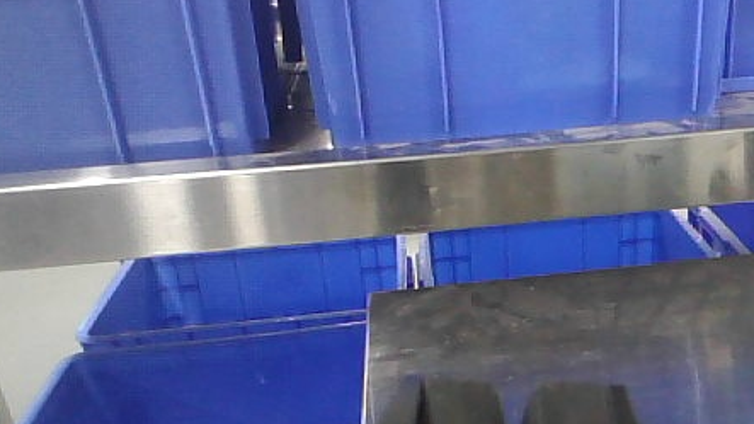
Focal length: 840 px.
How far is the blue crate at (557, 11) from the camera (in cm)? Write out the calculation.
Physical size ≈ 32.6 cm
Opposite edges: (301, 25), (727, 3)
Size in the image = √((727 - 301)² + (25 - 3)²) = 427 px
Depth = focal length · physical size / size in the image = 840 · 32.6 / 427 = 64.1 cm
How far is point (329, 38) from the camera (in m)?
0.63
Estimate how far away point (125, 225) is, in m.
0.59
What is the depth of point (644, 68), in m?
0.66
